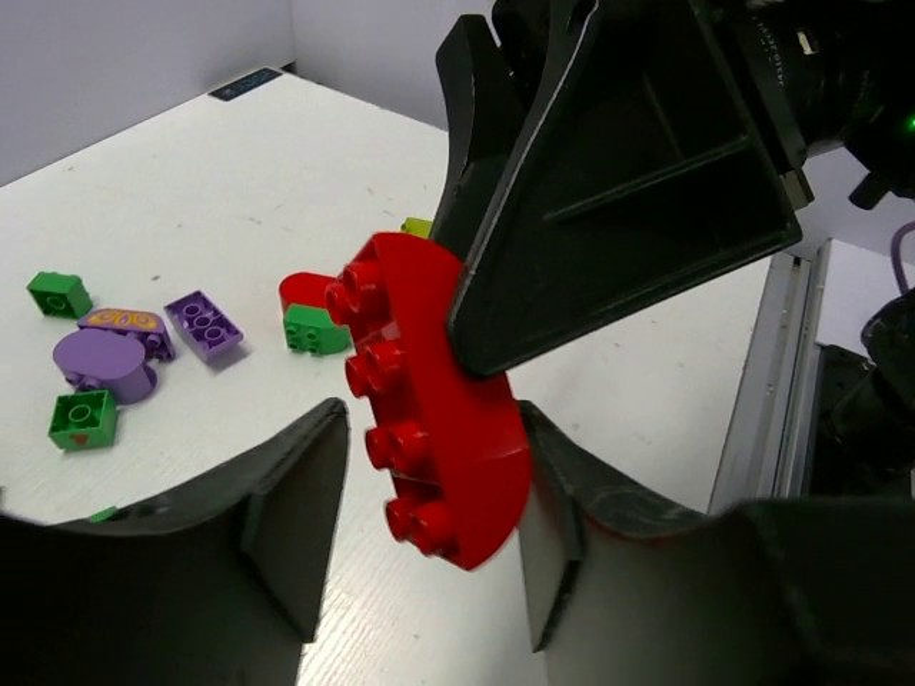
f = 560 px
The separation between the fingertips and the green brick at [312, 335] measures 30.4 centimeters.
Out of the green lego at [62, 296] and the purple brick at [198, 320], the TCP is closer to the purple brick.
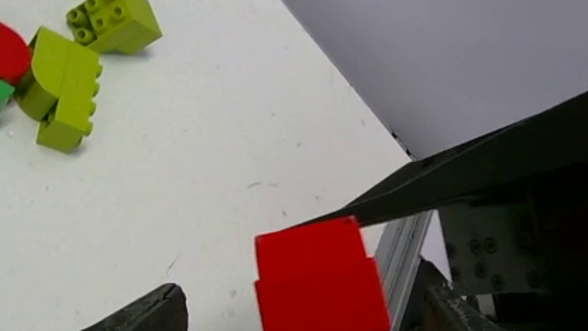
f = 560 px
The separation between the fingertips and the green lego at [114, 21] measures 31.9 centimeters.
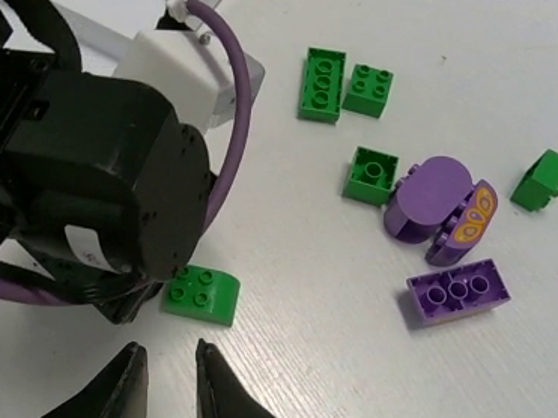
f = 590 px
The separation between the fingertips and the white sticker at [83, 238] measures 7.5 centimeters.
